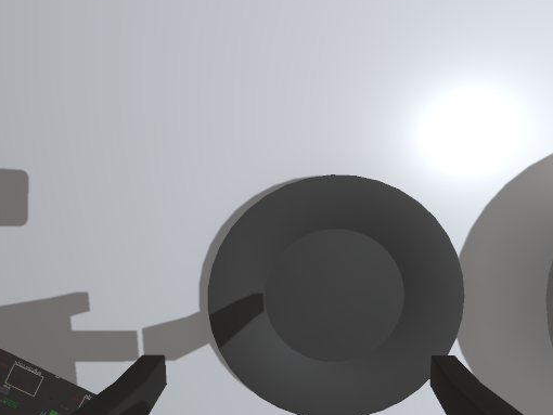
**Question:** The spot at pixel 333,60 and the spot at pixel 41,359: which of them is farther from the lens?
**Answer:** the spot at pixel 41,359

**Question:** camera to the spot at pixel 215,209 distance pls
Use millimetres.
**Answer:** 256 millimeters

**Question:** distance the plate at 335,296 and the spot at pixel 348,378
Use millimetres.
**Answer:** 60 millimeters

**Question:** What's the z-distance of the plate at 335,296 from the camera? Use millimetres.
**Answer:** 256 millimeters

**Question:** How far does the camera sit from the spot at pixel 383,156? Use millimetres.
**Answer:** 245 millimeters

